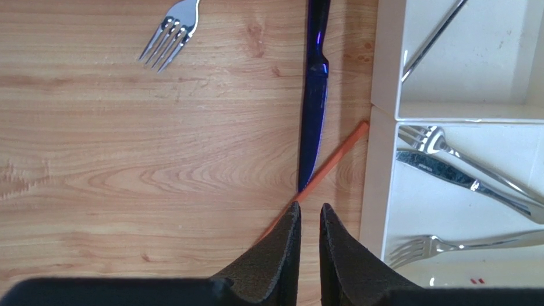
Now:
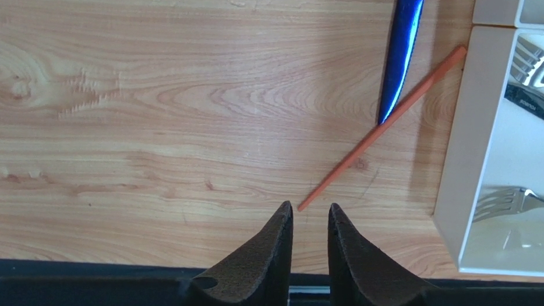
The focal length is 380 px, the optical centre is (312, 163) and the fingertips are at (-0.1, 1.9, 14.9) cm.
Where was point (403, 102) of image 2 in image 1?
[319, 171]
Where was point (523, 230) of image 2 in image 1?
[435, 272]
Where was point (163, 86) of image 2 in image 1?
[94, 171]
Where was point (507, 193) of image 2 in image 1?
[418, 241]
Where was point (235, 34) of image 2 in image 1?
[160, 121]
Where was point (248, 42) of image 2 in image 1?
[174, 128]
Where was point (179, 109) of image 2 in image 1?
[111, 190]
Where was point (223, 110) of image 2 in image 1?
[154, 189]
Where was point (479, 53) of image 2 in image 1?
[377, 127]
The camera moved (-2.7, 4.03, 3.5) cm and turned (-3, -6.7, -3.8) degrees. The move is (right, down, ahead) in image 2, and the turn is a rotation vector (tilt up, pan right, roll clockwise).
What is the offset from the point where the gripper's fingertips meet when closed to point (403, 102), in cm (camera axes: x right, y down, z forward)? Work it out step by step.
Same point in image 1: (319, 171)
Lens distortion: small
Without the rotation = (319, 171) rotated by (3, 6.7, 3.8) degrees = (364, 153)
Shift in y = 153 − 102 = 51 px
Pixels from centre = 153 − 163 = -10 px
Depth = (focal length × move down − pixels from centre × move ahead) / shift = (380 × 4.03 − (-10) × 3.5) / 51 = (1531.4 − (-35)) / 51 = 1566.4 / 51 = 30.7 cm
Right of the camera = (x − centre x) × depth / focal length = (403 − 312) × 30.7 / 380 = 7.4 cm
Down from the camera = (y − centre y) × depth / focal length = (102 − 163) × 30.7 / 380 = -4.9 cm
Offset = (right, down, depth) − fingertips = (7.4, -4.9, 30.7) − (-0.1, 1.9, 14.9) = (7.5, -6.8, 15.8) cm
If I closed now, would that point be between the fingertips? no
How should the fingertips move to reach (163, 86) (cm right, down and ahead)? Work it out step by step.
Same point in image 1: (94, 171)
Lens distortion: small
Without the rotation = (94, 171) rotated by (3, 6.7, 3.8) degrees = (150, 139)
Shift in y = 139 − 86 = 53 px
Pixels from centre = 139 − 163 = -24 px
Depth = (focal length × move down − pixels from centre × move ahead) / shift = (380 × 4.03 − (-24) × 3.5) / 53 = (1531.4 − (-84)) / 53 = 1615.4 / 53 = 30.5 cm
Right of the camera = (x − centre x) × depth / focal length = (163 − 312) × 30.5 / 380 = -12.0 cm
Down from the camera = (y − centre y) × depth / focal length = (86 − 163) × 30.5 / 380 = -6.2 cm
Offset = (right, down, depth) − fingertips = (-12.0, -6.2, 30.5) − (-0.1, 1.9, 14.9) = (-11.9, -8.1, 15.6) cm
If I closed now, would that point be between the fingertips? no
